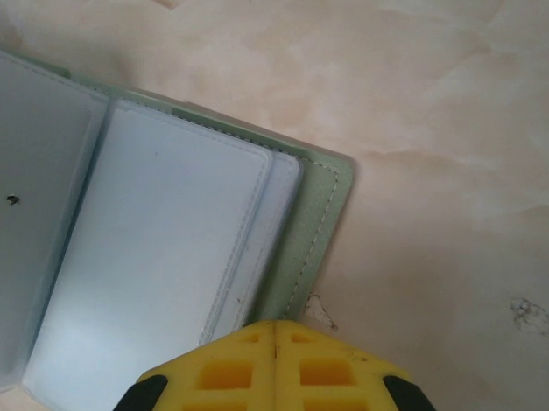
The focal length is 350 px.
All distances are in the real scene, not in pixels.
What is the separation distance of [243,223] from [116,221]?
0.04 meters

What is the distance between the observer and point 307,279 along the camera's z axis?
94mm

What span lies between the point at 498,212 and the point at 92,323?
11.5cm

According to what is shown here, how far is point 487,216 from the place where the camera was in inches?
3.30

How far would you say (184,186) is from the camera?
0.311 feet

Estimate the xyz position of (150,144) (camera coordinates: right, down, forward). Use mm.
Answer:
(-36, -17, 99)

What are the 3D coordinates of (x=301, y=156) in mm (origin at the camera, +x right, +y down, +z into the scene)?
(8, -14, 97)

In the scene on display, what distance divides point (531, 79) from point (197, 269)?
9.7 cm

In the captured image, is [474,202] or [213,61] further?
[213,61]

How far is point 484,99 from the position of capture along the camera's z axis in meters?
0.09

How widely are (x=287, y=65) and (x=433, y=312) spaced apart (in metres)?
0.08

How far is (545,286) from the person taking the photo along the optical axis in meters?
0.08

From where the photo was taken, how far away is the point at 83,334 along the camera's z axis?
0.10m

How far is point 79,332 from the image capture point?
0.10 meters

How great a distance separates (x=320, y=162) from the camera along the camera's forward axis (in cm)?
9.5

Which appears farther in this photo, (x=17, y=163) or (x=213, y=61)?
(x=213, y=61)

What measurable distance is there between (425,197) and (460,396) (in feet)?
0.16

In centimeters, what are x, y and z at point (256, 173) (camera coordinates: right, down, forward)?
(-0.5, -0.8, 8.9)

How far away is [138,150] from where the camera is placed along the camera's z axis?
0.328ft

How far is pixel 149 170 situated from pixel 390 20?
0.257 feet
